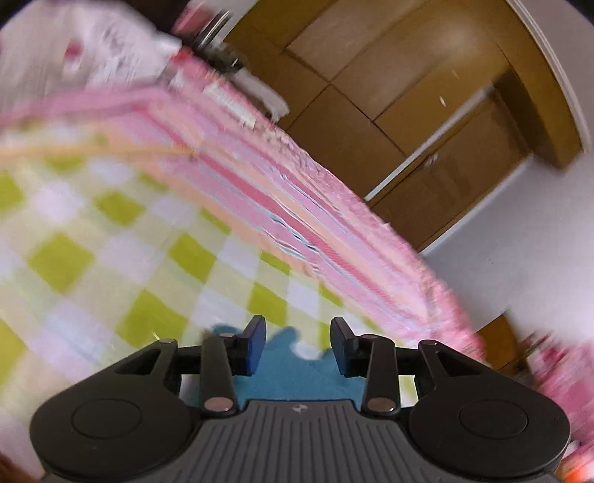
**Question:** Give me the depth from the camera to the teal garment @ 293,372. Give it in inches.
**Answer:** 11.1 inches

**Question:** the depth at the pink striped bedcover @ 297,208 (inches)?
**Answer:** 25.1 inches

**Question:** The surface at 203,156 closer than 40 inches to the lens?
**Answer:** Yes

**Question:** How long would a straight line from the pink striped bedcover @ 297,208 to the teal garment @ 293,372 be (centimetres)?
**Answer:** 42.7 centimetres

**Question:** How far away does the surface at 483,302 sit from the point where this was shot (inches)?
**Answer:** 81.4 inches

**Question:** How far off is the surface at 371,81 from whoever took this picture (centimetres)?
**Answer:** 167.9 centimetres

